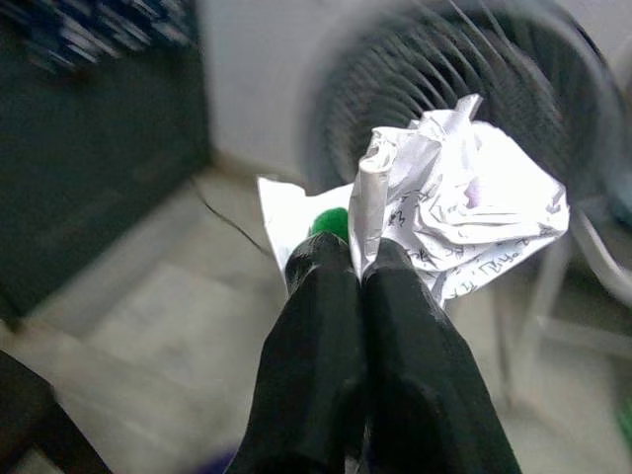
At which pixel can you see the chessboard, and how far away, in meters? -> This image doesn't seem to have a chessboard in it.
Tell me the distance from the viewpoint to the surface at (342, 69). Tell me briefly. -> 0.352 metres or so.
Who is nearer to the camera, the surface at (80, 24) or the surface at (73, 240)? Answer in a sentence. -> It looks like the surface at (80, 24) is nearer.
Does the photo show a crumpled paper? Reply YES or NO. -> YES
